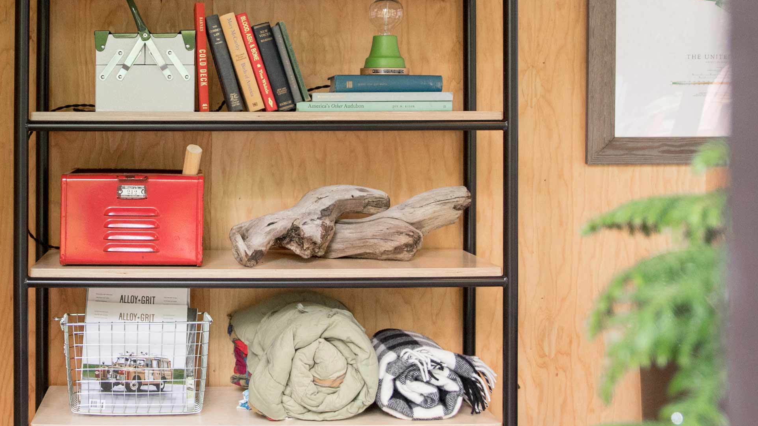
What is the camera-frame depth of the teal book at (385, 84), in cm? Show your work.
Edges: (330, 82), (442, 82)
Actual size parallel to the image plane ≈ 24.9 cm
Apparent size = 442 − 330 = 112 px
Focal length ≈ 870 px
Depth = focal length × actual size ÷ apparent size = 870 × 24.9 ÷ 112 = 193.4 cm
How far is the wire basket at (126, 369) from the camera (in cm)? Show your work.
Edges: (66, 362), (207, 362)
Actual size parallel to the image plane ≈ 32.7 cm
Apparent size = 207 − 66 = 141 px
Depth = focal length × actual size ÷ apparent size = 870 × 32.7 ÷ 141 = 201.8 cm
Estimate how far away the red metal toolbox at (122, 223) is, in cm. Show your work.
Edges: (60, 217), (203, 217)
Actual size parallel to the image plane ≈ 31.9 cm
Apparent size = 203 − 60 = 143 px
Depth = focal length × actual size ÷ apparent size = 870 × 31.9 ÷ 143 = 194.1 cm
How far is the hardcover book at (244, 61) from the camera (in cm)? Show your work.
Edges: (225, 13), (257, 111)
Actual size parallel to the image plane ≈ 23.1 cm
Apparent size = √((257 − 225)² + (111 − 13)²) = 103 px
Depth = focal length × actual size ÷ apparent size = 870 × 23.1 ÷ 103 = 195.1 cm
